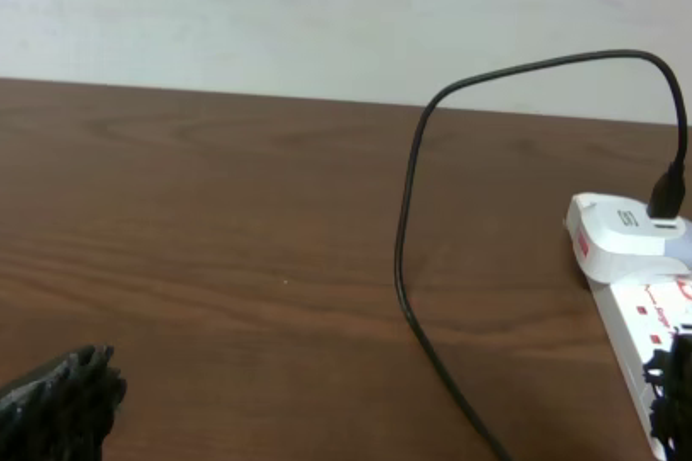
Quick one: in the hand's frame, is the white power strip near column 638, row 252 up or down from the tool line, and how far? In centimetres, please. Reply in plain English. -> Move the gripper 9.3 cm down.
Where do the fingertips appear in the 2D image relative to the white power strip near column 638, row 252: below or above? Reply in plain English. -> The fingertips appear below the white power strip near column 638, row 252 in the 2D image.
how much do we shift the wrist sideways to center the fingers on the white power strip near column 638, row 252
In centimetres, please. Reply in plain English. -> For the white power strip: 15.2 cm right.
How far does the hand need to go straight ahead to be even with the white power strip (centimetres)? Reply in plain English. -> Around 20.5 cm forward.
